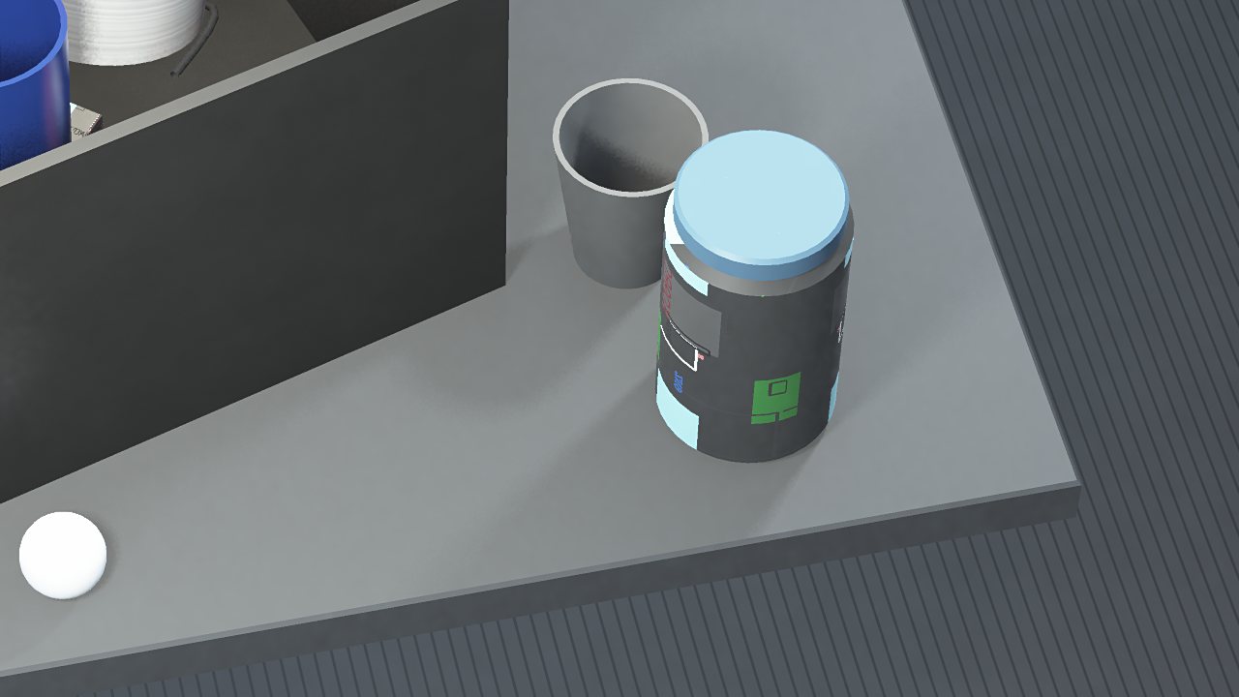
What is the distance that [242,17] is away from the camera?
230.2 cm

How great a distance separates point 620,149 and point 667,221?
153 millimetres

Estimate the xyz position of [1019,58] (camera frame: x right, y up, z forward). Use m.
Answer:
(0.302, 0.219, 3.416)

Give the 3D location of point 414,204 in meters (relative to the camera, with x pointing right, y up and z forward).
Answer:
(-0.096, 0.067, 2.116)

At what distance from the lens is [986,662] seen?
307.9cm

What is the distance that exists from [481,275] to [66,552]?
0.260 meters

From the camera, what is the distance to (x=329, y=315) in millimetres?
2145

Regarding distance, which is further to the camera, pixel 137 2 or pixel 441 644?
pixel 441 644

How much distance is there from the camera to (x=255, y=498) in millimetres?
2122

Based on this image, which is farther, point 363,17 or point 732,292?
point 363,17

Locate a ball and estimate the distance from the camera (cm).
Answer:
(63, 555), 205.5 cm

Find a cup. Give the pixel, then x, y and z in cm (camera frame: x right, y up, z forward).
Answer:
(622, 174), at (0.2, 8.5, 221.7)

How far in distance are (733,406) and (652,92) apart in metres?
0.172

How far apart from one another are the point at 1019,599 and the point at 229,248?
1.160 meters

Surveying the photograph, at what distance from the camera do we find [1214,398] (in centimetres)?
322.3

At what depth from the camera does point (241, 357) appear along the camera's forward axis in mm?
2132

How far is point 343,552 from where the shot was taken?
2.104m

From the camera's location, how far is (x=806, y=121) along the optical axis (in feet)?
7.460

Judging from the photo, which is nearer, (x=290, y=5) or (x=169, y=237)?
(x=169, y=237)
